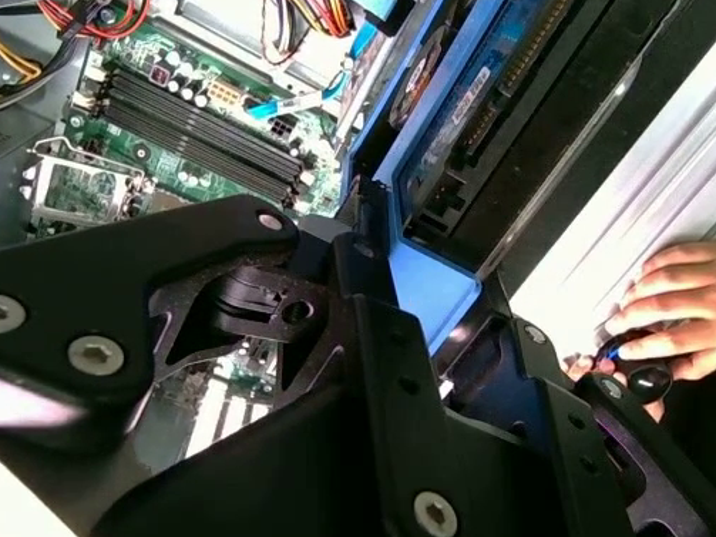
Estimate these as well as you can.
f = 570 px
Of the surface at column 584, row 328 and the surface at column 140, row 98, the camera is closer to the surface at column 140, row 98.
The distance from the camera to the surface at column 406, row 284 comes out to 138 millimetres.
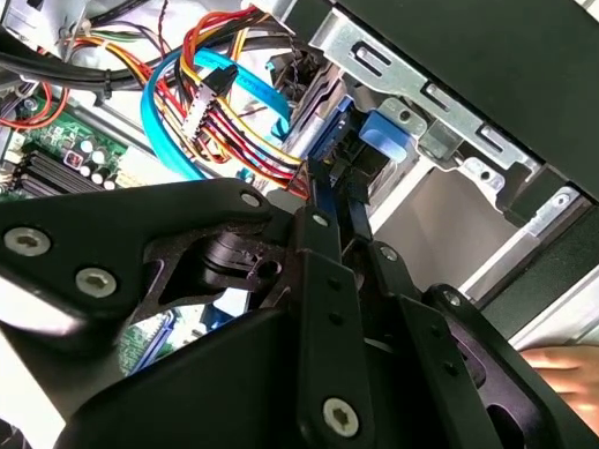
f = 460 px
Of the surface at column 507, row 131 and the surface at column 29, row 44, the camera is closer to the surface at column 507, row 131.
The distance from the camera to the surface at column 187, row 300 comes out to 113 millimetres.
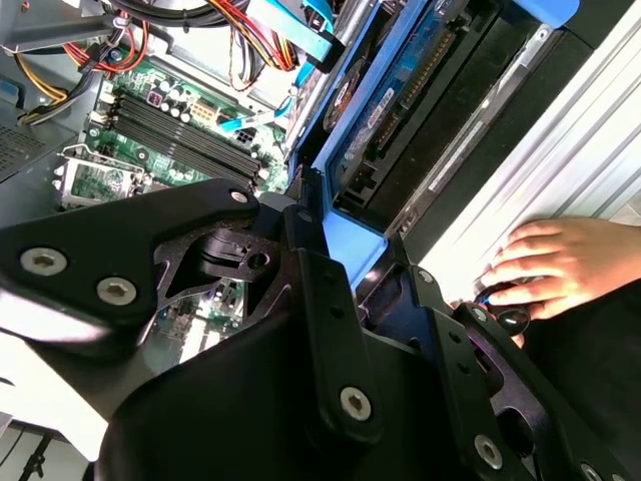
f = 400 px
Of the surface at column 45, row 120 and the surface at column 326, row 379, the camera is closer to the surface at column 326, row 379.
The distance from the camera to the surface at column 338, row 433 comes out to 59 millimetres.
